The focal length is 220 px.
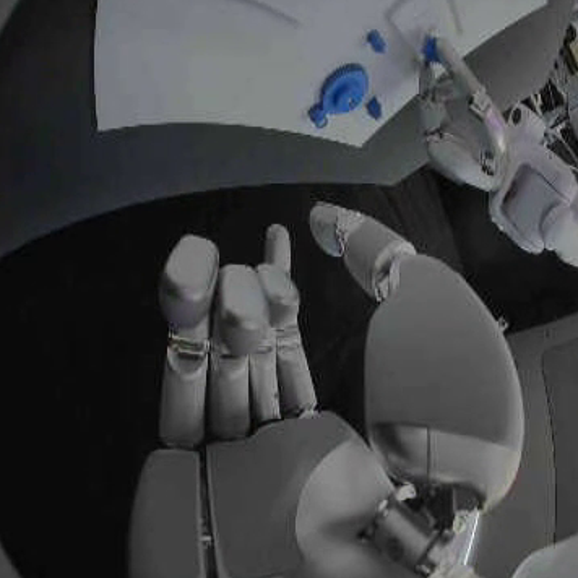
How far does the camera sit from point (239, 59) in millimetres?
144

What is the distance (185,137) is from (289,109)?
4.72 inches

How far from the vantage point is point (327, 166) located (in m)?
0.411

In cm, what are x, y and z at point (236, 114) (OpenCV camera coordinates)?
(-5.9, -14.6, 20.1)

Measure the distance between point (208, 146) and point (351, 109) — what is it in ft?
0.573

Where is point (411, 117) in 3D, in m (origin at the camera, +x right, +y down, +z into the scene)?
(0.231, -0.271, 0.331)

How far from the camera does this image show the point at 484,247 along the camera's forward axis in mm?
1931

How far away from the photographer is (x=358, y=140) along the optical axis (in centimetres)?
35.0

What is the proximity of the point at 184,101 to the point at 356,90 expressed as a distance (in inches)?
7.14

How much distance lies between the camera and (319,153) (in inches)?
13.82

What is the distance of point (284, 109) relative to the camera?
0.222 m

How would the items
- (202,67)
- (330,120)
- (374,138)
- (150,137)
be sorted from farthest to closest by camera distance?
(374,138) → (330,120) → (150,137) → (202,67)

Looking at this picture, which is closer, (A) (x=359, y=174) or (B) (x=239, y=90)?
(B) (x=239, y=90)

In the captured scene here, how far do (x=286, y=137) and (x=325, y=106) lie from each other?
0.073 meters

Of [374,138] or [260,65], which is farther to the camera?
[374,138]

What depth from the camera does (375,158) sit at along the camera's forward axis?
46.2 centimetres

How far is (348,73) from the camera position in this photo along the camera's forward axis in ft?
0.600

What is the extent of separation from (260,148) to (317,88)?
103 millimetres

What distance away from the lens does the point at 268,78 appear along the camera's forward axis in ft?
0.571

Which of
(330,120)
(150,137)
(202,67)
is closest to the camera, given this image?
(202,67)

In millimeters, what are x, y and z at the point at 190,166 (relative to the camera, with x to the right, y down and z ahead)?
(-124, -120, 243)
